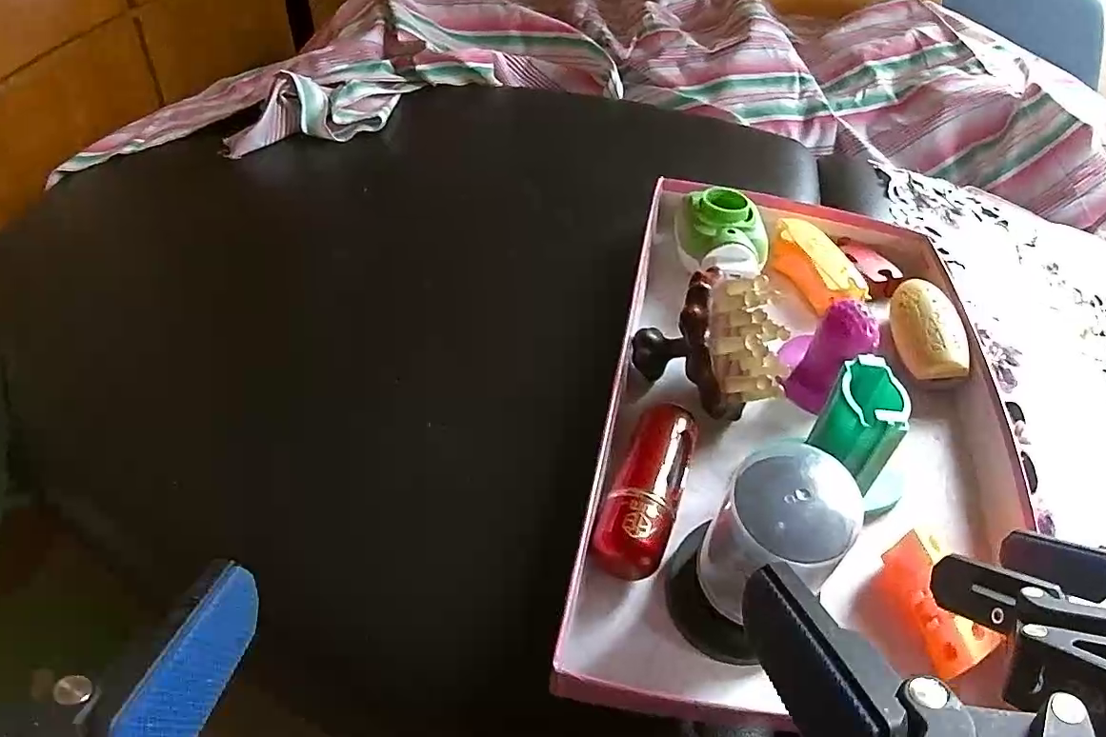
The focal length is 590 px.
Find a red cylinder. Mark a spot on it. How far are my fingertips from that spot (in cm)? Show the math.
Where the fingertips would meet: pixel (497, 543), depth ~ 13.1 cm
Red cylinder: pixel (637, 514), depth ~ 19.1 cm
Forward = object depth - fingertip depth = 19.1 - 13.1 = 6.0 cm
Right of the fingertips ~ 4.7 cm
Down from the fingertips ~ 0.7 cm
Straight-line distance = sqrt(forward**2 + right**2 + down**2) = sqrt(6.0**2 + 4.7**2 + 0.7**2) = 7.7 cm
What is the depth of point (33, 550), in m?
0.234
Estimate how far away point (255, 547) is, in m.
0.229
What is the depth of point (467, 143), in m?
0.470
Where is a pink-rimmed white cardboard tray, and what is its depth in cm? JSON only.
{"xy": [622, 651], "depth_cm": 18.2}
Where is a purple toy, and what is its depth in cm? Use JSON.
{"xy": [844, 333], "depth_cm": 22.6}
